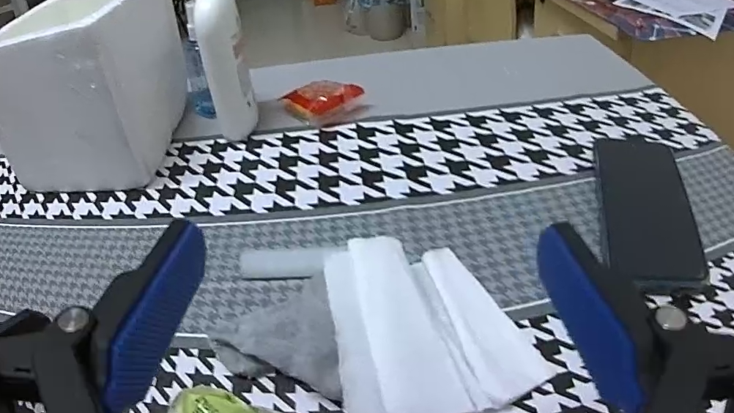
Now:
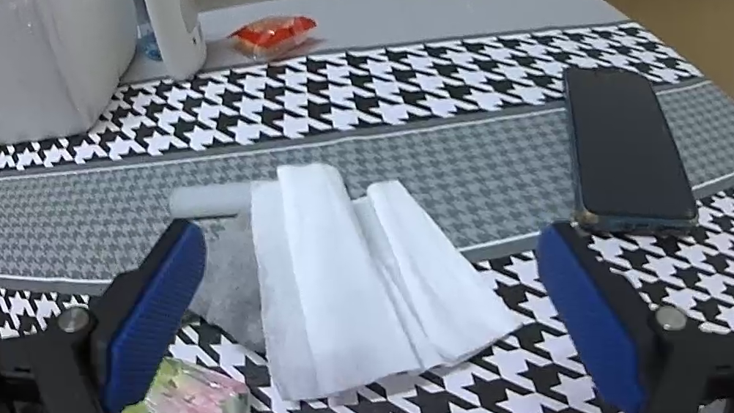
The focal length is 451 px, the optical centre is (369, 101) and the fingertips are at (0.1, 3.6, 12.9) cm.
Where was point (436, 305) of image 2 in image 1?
[485, 358]
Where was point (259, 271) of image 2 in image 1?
[336, 331]
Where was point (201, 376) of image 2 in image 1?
out of view
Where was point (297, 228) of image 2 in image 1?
[367, 293]
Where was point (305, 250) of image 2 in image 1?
[375, 312]
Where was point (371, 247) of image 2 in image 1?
[430, 309]
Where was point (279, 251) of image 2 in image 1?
[352, 313]
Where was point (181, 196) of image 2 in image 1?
[249, 258]
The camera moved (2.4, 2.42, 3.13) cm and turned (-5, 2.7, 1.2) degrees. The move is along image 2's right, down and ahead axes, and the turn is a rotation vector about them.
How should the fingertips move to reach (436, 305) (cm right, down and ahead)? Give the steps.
In image 1: (485, 358)
Lens distortion: too large to triangulate
Depth by eye ≈ 17.9 cm
Right of the camera ≈ 2.9 cm
Down from the camera ≈ 8.9 cm
Offset = (right, down, depth) - fingertips = (2.9, 8.9, 17.9) - (0.1, 3.6, 12.9) = (2.8, 5.3, 5.0) cm
Is that point where the fingertips would close? no
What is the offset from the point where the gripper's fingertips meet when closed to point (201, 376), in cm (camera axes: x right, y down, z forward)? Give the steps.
In image 1: out of view, so can't triangulate
Depth by eye ≈ 15.1 cm
Right of the camera ≈ -6.9 cm
Down from the camera ≈ 11.4 cm
Offset = (right, down, depth) - fingertips = (-6.9, 11.4, 15.1) - (0.1, 3.6, 12.9) = (-7.0, 7.8, 2.2) cm
Is that point where the fingertips would close? no
